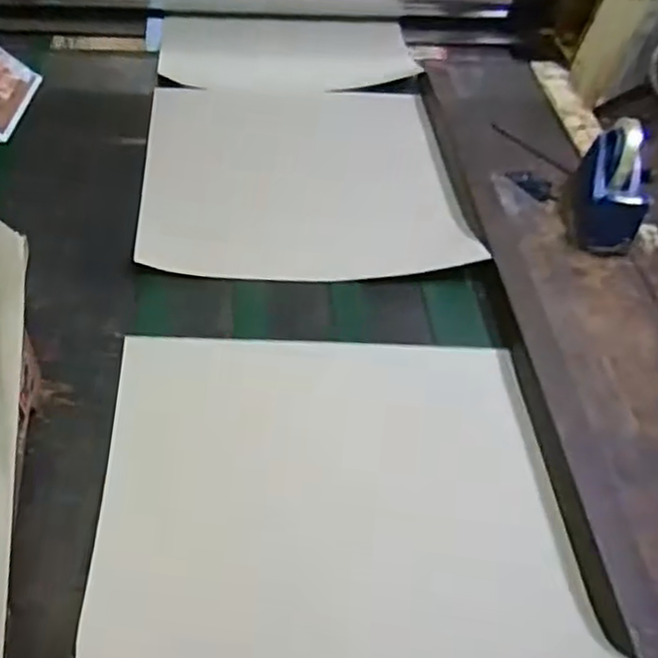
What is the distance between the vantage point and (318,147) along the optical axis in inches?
43.85

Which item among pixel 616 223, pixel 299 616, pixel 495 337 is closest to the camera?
pixel 299 616

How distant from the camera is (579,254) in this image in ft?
3.289

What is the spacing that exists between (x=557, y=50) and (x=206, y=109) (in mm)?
703

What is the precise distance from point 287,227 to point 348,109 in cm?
37.0

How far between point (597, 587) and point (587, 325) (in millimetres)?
356

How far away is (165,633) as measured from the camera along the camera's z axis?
71.0 centimetres

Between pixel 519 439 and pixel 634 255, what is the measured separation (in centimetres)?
40.6

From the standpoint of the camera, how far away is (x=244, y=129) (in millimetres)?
1100

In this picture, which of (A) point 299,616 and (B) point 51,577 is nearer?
(B) point 51,577

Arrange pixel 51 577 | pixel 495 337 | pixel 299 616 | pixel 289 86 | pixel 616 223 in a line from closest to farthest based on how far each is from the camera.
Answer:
pixel 51 577 → pixel 299 616 → pixel 495 337 → pixel 616 223 → pixel 289 86

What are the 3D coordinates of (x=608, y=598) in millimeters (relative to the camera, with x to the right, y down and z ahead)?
(230, 234, 629)

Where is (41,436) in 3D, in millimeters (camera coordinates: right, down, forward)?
(-313, 117, 672)

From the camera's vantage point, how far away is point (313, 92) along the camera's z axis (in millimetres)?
1241

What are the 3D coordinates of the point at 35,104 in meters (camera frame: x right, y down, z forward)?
(-0.515, -0.392, 1.104)

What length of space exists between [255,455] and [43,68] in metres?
0.855

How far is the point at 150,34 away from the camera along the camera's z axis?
1261mm

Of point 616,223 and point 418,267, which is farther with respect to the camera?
point 616,223

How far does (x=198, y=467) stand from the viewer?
77.4 cm

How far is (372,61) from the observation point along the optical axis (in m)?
1.294

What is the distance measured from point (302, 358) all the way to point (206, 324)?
0.123 m

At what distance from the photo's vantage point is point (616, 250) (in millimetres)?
996
